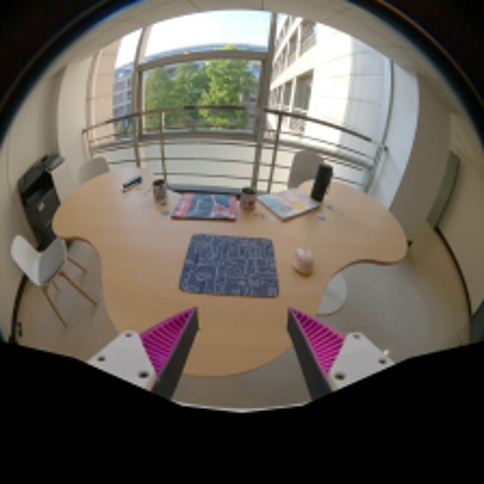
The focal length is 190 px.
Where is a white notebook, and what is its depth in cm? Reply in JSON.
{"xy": [288, 204], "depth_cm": 91.8}
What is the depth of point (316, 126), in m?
1.727
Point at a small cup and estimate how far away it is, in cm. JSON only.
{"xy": [158, 189], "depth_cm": 83.9}
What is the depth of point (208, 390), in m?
0.873
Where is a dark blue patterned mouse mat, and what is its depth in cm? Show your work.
Location: (227, 266)
Endpoints: (185, 263), (276, 268)
Size in the image = √((276 - 185)² + (268 - 263)²) = 91 px
Real size ≈ 30.2 cm
Distance from the camera = focal length · real size / size in the image = 190 · 30.2 / 91 = 63.1 cm
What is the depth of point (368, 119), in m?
1.758
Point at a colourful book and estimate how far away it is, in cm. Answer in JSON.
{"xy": [206, 206], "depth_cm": 85.3}
